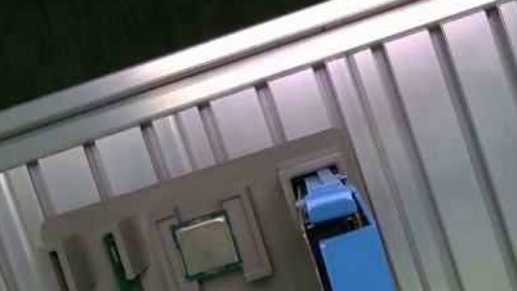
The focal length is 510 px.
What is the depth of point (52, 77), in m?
1.119
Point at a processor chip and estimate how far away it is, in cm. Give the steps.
Location: (204, 240)
Edges: (198, 219), (214, 273)
Apparent size = sqrt((214 - 198)**2 + (273 - 219)**2) = 56 px
True size ~ 3.5 cm
Depth = focal length * true size / apparent size = 510 * 3.5 / 56 = 31.9 cm
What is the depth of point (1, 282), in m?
0.330
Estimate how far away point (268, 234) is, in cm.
32.4
